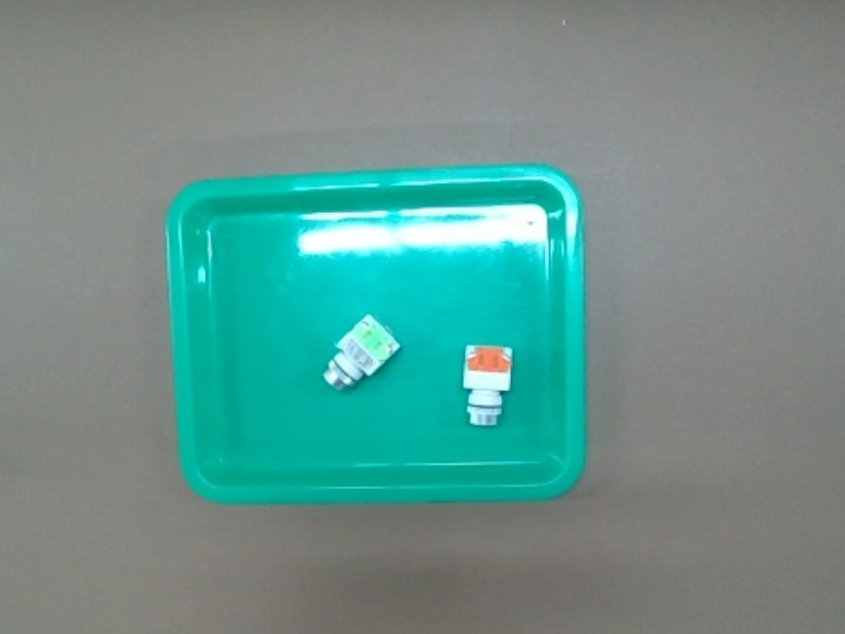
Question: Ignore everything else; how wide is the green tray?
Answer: around 32.9 cm

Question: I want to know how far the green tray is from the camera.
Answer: around 58.0 cm

